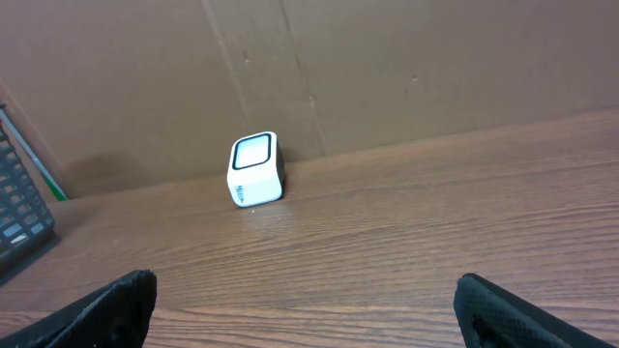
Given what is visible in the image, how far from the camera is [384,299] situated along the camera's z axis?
11.86 inches

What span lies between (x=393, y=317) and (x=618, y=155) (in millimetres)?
364

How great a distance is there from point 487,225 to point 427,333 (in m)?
0.154

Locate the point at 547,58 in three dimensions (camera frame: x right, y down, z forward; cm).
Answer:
(37.7, -17.9, 48.6)

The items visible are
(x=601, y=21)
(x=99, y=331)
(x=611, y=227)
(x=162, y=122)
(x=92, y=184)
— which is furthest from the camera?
(x=92, y=184)

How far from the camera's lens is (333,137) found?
24.87 inches

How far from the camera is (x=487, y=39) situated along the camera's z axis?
0.491 metres

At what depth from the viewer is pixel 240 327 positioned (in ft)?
1.053

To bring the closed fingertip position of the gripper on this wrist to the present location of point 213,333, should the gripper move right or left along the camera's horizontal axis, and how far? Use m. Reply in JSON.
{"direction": "left", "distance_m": 0.097}

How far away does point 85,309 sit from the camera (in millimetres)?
67

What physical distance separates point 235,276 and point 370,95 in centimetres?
38.8

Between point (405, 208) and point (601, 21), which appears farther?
point (601, 21)

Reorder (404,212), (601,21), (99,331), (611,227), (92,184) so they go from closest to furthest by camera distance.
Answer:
(99,331) < (611,227) < (404,212) < (601,21) < (92,184)

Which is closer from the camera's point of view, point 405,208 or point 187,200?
point 405,208

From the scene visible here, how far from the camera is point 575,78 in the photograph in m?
0.490

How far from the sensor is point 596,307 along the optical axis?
240mm

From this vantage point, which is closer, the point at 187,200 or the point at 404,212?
the point at 404,212

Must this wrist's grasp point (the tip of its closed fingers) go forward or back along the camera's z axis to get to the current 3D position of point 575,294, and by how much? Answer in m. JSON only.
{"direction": "forward", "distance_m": 0.158}

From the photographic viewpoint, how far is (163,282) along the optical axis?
0.424 meters

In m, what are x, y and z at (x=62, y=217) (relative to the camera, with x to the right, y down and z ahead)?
(-0.621, 0.113, 0.790)

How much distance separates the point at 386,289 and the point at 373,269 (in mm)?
31

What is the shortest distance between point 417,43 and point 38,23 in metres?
0.776

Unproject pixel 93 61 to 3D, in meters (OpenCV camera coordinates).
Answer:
(-0.463, -0.242, 0.674)

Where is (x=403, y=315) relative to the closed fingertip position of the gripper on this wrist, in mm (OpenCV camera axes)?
(87, 94, 185)

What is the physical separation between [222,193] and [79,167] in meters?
0.499

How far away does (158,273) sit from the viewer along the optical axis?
0.447 metres

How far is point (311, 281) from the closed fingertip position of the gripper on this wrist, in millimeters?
268
